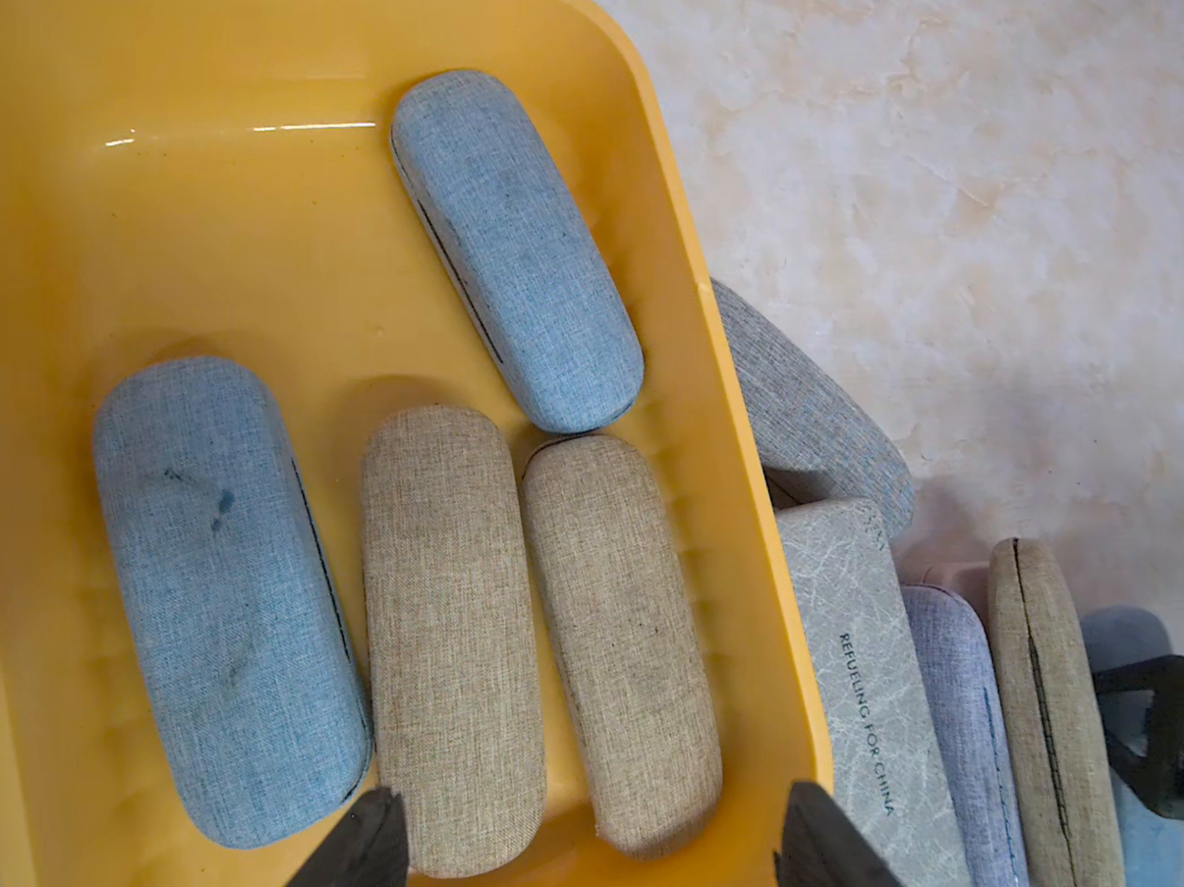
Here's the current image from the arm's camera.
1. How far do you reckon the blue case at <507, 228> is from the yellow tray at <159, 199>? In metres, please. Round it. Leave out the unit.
0.14
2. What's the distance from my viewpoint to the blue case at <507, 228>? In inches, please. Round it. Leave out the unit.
11
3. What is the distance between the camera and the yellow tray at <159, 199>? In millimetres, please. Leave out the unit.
268
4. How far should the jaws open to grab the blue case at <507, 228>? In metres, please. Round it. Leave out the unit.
0.06
